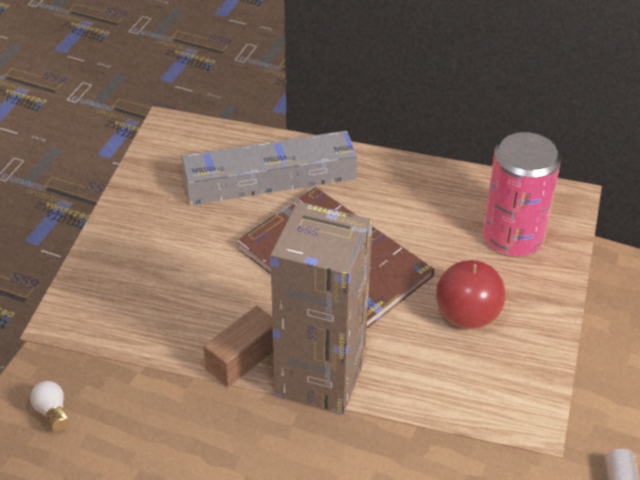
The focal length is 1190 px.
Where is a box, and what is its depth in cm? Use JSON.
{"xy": [320, 305], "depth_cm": 101.5}
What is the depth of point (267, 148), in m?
1.32
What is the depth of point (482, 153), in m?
1.65
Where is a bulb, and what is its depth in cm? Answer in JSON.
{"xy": [50, 404], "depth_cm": 109.2}
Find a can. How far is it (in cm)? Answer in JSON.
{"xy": [521, 193], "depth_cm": 119.0}
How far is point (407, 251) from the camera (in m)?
1.25
